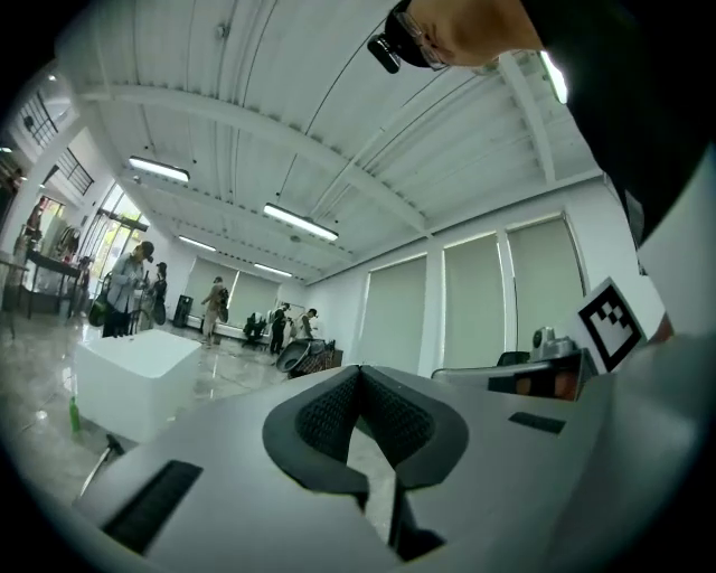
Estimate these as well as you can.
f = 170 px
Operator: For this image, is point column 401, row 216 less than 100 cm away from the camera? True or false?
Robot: False.
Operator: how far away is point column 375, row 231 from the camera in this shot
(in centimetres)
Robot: 295.3 cm.
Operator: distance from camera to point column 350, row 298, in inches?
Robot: 155.6 in.
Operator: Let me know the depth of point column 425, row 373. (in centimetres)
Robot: 200.8 cm.
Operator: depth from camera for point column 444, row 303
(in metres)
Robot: 2.218 m.
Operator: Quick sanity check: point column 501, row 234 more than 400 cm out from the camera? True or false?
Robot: False.
